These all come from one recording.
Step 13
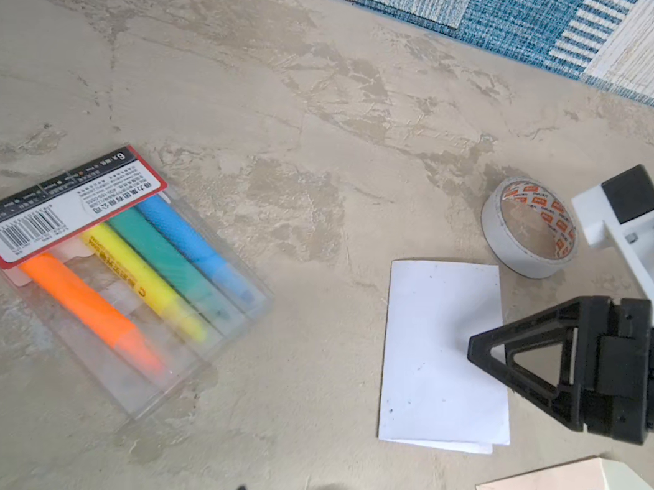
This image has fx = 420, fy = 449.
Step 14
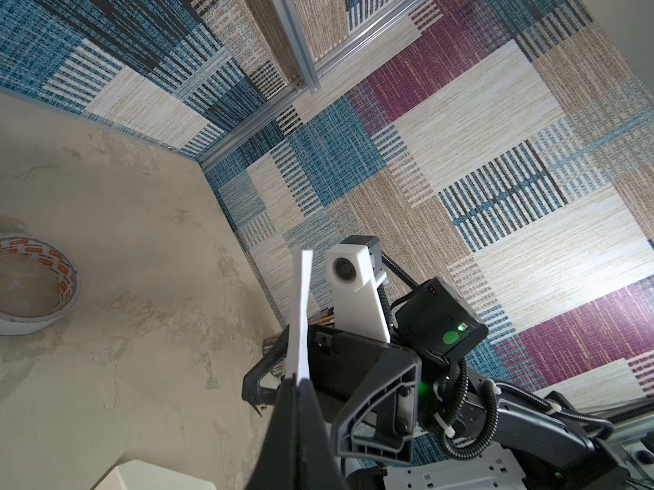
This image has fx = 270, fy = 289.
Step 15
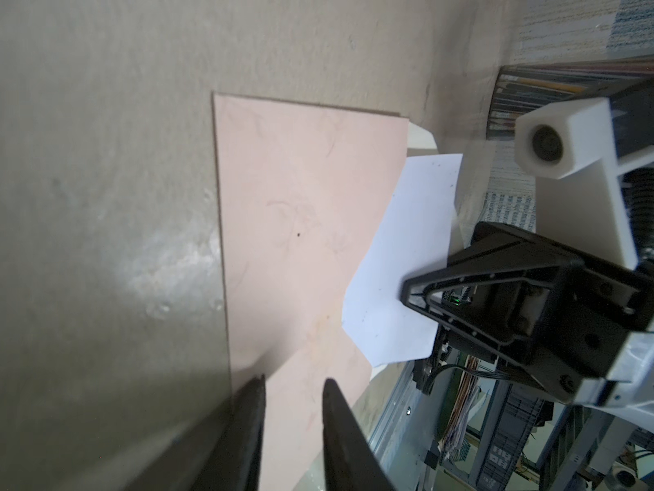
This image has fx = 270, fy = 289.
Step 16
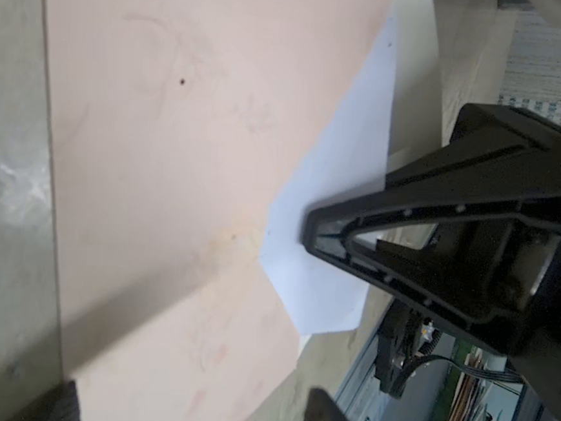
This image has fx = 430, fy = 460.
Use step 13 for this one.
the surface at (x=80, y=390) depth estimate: 24 cm
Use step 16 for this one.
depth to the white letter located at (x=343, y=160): 16 cm
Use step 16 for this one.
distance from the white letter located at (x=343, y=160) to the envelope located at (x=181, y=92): 8 cm
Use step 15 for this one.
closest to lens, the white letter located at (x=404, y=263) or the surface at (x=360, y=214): The surface at (x=360, y=214)
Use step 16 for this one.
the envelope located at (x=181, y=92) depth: 9 cm
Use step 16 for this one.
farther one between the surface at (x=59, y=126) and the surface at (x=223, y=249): The surface at (x=223, y=249)
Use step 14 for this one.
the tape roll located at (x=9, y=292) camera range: 23 cm
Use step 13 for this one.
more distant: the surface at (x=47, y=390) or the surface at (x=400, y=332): The surface at (x=400, y=332)
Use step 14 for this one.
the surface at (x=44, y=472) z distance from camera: 21 cm
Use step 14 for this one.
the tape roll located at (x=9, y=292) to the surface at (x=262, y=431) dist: 40 cm
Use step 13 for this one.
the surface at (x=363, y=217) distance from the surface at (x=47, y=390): 22 cm
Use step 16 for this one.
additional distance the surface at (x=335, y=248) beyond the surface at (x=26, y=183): 9 cm
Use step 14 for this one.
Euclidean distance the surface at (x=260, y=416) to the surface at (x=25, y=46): 63 cm
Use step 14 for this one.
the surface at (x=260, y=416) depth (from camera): 49 cm
